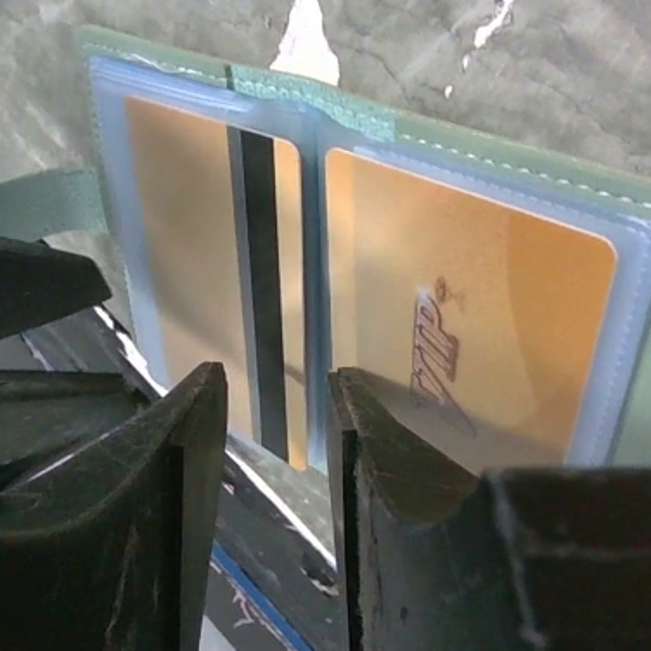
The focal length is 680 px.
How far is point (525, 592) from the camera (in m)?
0.031
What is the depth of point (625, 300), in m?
0.102
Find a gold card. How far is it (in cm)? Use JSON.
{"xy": [471, 298], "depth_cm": 12.1}
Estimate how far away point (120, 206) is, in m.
0.190
